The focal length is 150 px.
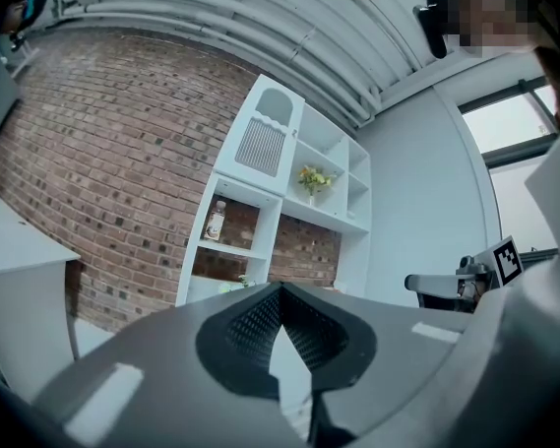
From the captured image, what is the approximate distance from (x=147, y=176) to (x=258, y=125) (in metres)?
0.624

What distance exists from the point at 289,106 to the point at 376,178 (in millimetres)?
1077

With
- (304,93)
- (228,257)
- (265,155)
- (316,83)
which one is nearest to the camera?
(265,155)

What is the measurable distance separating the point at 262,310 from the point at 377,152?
5.895ft

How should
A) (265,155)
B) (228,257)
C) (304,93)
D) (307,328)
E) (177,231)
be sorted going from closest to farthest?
1. (307,328)
2. (265,155)
3. (177,231)
4. (228,257)
5. (304,93)

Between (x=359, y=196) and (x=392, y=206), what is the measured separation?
0.339 metres

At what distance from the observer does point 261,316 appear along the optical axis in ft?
0.249

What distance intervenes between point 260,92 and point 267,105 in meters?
0.082

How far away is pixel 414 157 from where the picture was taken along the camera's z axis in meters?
0.955

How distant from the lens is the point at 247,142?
0.541 metres

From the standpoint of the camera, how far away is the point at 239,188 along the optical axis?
0.561 meters

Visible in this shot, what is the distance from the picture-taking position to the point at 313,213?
0.753 metres

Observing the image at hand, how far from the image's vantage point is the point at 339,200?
2.814 feet

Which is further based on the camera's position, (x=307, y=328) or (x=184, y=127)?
(x=184, y=127)

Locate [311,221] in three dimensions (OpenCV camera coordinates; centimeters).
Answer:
(20.2, -1.8, 94.0)

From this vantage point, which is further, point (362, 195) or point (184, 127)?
point (362, 195)

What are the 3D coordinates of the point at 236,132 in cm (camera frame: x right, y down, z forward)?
(-17.5, -36.1, 51.5)

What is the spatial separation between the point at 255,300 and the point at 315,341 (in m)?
0.038

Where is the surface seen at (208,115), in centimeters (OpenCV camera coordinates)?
(-46.2, -67.6, 75.1)

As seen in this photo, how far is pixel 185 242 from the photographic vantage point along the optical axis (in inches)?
27.26

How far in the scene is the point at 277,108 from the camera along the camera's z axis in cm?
64.2

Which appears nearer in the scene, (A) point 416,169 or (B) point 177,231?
(B) point 177,231

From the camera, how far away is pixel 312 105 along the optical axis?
48.61 inches
